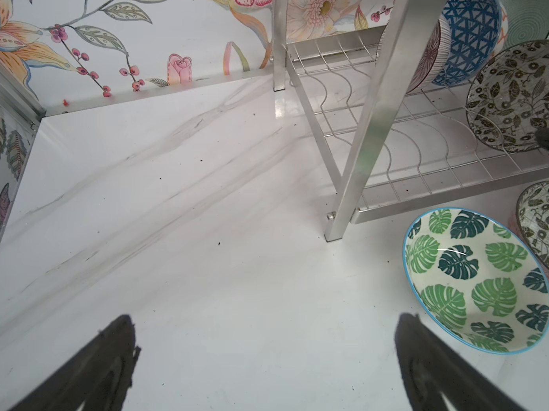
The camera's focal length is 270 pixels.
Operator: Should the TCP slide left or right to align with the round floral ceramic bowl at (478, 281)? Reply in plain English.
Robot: Confirmed: right.
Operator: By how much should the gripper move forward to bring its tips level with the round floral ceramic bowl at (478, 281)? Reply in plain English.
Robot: About 140 mm, forward only.
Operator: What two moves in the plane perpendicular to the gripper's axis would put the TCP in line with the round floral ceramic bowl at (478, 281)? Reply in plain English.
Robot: Go 227 mm to the right and 128 mm down.
